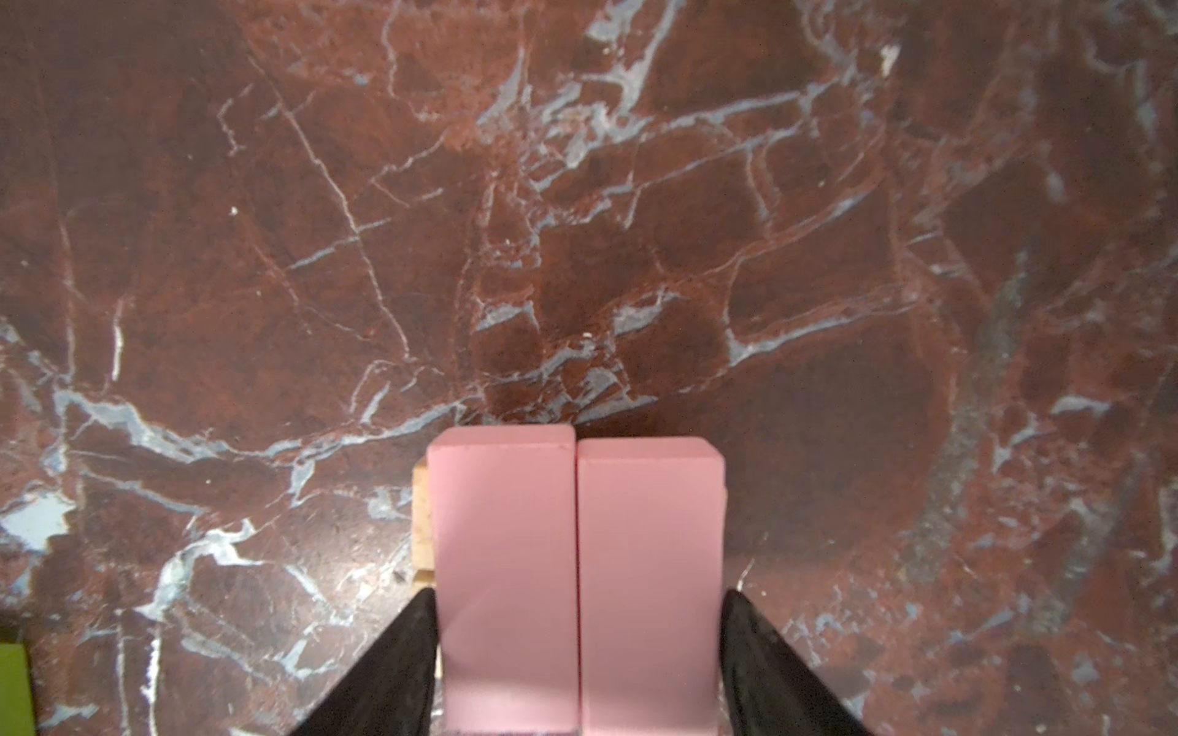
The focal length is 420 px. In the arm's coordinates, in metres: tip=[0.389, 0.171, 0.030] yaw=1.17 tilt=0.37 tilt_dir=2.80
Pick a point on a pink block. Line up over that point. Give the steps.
Pink block: at (652, 497)
Going straight down, the gripper lands at: (569, 608)
Offset right in the image ≈ 0.017 m
Offset up in the image ≈ 0.028 m
Image right, in the arm's axes = (cos(yaw), sin(yaw)) = (cos(1.17), sin(1.17)) = (0.390, 0.921)
Image up, in the arm's axes = (-sin(yaw), cos(yaw)) = (-0.921, 0.390)
Move = offset right × image right + offset up × image up = 0.017 × (0.390, 0.921) + 0.028 × (-0.921, 0.390) = (-0.019, 0.027) m
New position = tip + move = (0.389, 0.171) + (-0.019, 0.027) = (0.370, 0.198) m
Length of the move = √((-0.019)² + 0.027²) = 0.033 m
Lined up before the move (within 0.02 m)? 0.033 ≥ 0.02, so no
